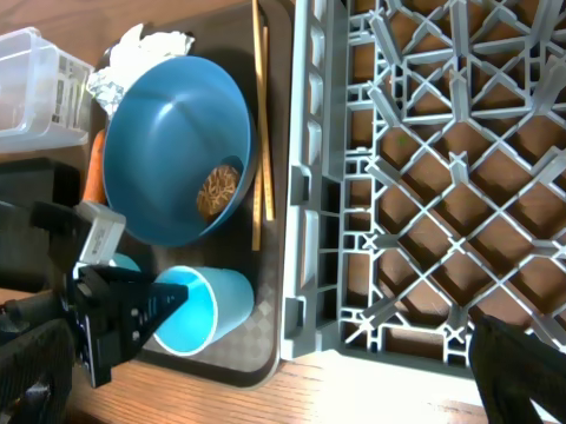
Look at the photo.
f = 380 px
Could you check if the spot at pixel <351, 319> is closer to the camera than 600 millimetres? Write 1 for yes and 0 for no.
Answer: 1
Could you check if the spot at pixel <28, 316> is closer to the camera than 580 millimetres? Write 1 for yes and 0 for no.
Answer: 1
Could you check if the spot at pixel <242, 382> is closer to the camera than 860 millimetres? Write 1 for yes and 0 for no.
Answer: 1
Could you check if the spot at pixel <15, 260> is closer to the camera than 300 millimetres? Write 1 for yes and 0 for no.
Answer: 0
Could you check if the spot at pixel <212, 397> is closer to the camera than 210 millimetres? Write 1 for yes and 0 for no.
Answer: 0
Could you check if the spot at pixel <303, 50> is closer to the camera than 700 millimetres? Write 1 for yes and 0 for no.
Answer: 1
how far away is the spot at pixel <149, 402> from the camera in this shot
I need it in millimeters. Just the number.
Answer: 446
